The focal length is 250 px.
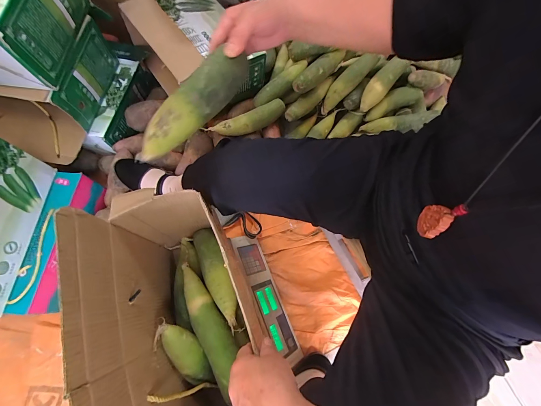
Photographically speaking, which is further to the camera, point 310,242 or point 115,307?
point 310,242

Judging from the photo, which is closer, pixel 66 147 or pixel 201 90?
pixel 201 90

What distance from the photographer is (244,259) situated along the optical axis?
2.094 feet

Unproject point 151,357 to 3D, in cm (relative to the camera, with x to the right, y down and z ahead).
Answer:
(-16.7, 21.7, 35.0)

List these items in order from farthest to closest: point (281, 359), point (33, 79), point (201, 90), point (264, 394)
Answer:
1. point (33, 79)
2. point (201, 90)
3. point (281, 359)
4. point (264, 394)

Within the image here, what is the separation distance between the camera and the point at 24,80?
0.526m

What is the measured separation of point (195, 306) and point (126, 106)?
0.641 metres

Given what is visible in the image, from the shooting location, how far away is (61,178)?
631 mm

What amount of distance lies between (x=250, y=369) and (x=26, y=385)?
2.351 feet

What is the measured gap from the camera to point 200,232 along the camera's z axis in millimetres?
540

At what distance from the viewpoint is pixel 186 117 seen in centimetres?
32.0

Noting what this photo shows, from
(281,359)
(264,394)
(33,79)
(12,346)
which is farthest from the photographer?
(12,346)

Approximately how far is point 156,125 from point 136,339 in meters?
0.289

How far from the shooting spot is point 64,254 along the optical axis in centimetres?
25.5

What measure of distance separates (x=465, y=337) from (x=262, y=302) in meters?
0.412

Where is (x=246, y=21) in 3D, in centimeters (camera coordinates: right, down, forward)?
(-3.0, -23.0, 31.5)

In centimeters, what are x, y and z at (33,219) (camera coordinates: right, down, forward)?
(-55.5, 3.9, 58.0)

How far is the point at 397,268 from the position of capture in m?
0.340

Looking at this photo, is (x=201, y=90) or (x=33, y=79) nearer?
(x=201, y=90)

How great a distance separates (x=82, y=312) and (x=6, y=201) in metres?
0.470

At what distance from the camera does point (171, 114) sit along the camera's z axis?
1.033 ft

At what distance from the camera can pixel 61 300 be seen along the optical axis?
9.29 inches

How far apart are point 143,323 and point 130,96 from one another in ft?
2.271
